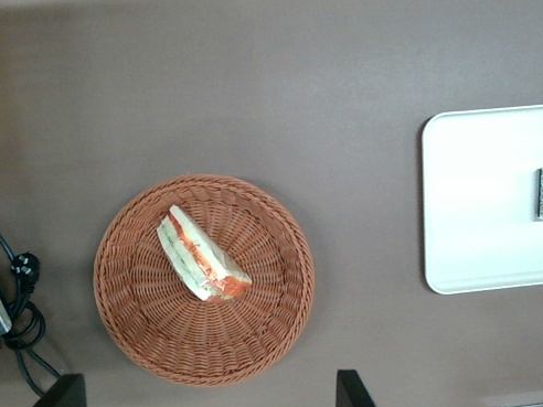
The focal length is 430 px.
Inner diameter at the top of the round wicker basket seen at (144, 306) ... 275 millimeters
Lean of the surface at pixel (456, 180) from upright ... 89 deg
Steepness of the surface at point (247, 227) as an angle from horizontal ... 2 deg
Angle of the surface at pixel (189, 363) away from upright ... 38 deg
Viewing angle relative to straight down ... 7 deg
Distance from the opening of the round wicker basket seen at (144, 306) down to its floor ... 46 millimeters
